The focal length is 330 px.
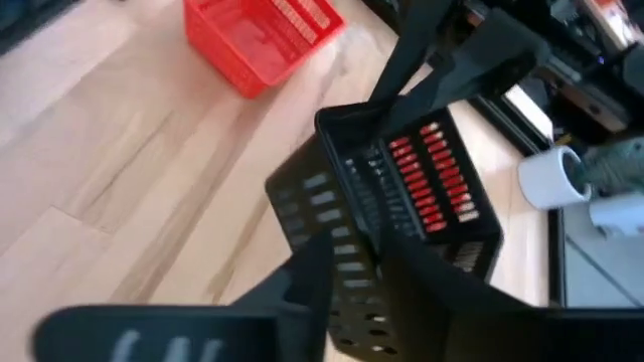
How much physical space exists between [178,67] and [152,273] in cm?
18.9

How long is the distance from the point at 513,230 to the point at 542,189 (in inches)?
3.90

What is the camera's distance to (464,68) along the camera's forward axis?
14.6 cm

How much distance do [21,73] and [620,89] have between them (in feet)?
1.22

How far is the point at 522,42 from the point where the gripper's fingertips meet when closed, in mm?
109

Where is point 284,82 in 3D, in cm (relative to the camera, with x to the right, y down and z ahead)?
(-4.3, -11.5, 37.0)

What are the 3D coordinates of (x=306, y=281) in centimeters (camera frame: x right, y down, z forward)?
(-0.3, 2.0, 6.7)

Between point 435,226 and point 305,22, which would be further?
point 305,22

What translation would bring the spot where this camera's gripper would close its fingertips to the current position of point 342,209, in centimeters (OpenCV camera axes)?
(-0.2, -0.8, 2.5)

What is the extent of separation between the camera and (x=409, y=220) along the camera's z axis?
214mm

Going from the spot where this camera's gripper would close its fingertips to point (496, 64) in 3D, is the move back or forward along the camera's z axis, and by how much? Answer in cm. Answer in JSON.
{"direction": "forward", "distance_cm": 3.2}

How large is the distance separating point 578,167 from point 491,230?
1.583ft

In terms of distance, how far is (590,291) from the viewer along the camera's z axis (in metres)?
2.29

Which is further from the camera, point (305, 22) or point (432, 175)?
point (305, 22)

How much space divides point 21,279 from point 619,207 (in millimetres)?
3459

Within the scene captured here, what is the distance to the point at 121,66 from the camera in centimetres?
28.1

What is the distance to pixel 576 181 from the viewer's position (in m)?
0.54

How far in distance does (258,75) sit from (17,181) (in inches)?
7.54

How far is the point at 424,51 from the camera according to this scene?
15.2cm

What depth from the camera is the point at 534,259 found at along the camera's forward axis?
53.1 centimetres

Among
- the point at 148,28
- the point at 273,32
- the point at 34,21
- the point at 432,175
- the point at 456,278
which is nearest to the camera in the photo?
the point at 456,278

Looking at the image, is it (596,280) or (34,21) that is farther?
(596,280)

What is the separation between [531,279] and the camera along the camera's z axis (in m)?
0.51

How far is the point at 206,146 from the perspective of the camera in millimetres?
300

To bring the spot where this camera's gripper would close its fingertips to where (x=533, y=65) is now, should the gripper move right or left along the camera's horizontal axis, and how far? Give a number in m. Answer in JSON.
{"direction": "right", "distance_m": 0.081}

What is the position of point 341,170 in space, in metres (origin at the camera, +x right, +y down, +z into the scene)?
(0.008, -0.006, 0.132)

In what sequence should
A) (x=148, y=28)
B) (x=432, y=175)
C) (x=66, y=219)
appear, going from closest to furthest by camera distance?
1. (x=432, y=175)
2. (x=66, y=219)
3. (x=148, y=28)
